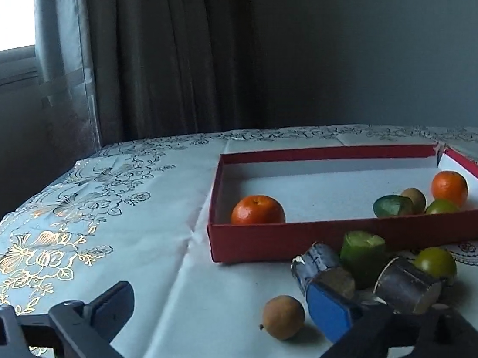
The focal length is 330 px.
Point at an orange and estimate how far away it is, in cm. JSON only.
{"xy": [256, 208], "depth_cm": 26.0}
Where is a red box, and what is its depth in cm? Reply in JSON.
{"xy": [319, 183], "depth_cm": 37.5}
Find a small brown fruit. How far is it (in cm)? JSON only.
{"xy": [283, 312], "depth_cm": 17.4}
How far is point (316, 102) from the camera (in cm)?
125.2
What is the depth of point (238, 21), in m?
1.180
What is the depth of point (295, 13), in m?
1.135
